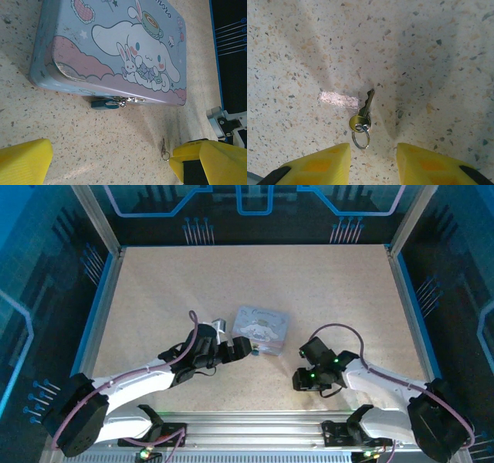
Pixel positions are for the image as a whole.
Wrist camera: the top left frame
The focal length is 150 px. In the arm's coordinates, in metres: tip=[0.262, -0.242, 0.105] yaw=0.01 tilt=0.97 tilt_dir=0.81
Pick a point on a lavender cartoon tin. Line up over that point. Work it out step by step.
Lavender cartoon tin: pixel (116, 42)
Spot straight below the gripper: (63, 134)
Gap right in the picture ≈ 0.006 m
Gap up in the picture ≈ 0.078 m
Picture right, in the arm's axes = (cos(yaw), sin(yaw)) = (cos(0.01), sin(0.01)) = (1.000, 0.010)
Picture up, in the arm's axes = (-sin(yaw), cos(yaw)) = (-0.010, 1.000)
Move = gap right * picture right + gap up * picture up = 0.006 * (1.000, 0.010) + 0.078 * (-0.010, 1.000) = (0.005, 0.078) m
Goal = tip + move = (0.262, -0.242) + (0.005, 0.078) = (0.267, -0.164) m
Length of the move = sqrt(0.005^2 + 0.078^2) = 0.078 m
Already lined up (within 0.02 m)? 0.078 >= 0.02, so no
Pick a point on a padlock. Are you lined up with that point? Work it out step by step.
Padlock: pixel (102, 103)
Spot straight below the gripper: (63, 134)
Gap right in the picture ≈ 0.034 m
Gap up in the picture ≈ 0.034 m
Picture right, in the arm's axes = (cos(yaw), sin(yaw)) = (cos(0.01), sin(0.01)) = (1.000, 0.010)
Picture up, in the arm's axes = (-sin(yaw), cos(yaw)) = (-0.010, 1.000)
Move = gap right * picture right + gap up * picture up = 0.034 * (1.000, 0.010) + 0.034 * (-0.010, 1.000) = (0.034, 0.034) m
Goal = tip + move = (0.262, -0.242) + (0.034, 0.034) = (0.296, -0.208) m
Length of the move = sqrt(0.034^2 + 0.034^2) = 0.048 m
Lined up (within 0.02 m)? 0.048 >= 0.02, so no
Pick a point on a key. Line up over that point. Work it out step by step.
Key: pixel (164, 147)
Spot straight below the gripper: (63, 134)
Gap right in the picture ≈ 0.195 m
Gap up in the picture ≈ -0.039 m
Picture right, in the arm's axes = (cos(yaw), sin(yaw)) = (cos(0.01), sin(0.01)) = (1.000, 0.010)
Picture up, in the arm's axes = (-sin(yaw), cos(yaw)) = (-0.010, 1.000)
Move = gap right * picture right + gap up * picture up = 0.195 * (1.000, 0.010) + (-0.039) * (-0.010, 1.000) = (0.195, -0.037) m
Goal = tip + move = (0.262, -0.242) + (0.195, -0.037) = (0.457, -0.279) m
Length of the move = sqrt(0.195^2 + (-0.037)^2) = 0.198 m
Already lined up (within 0.02 m)? 0.198 >= 0.02, so no
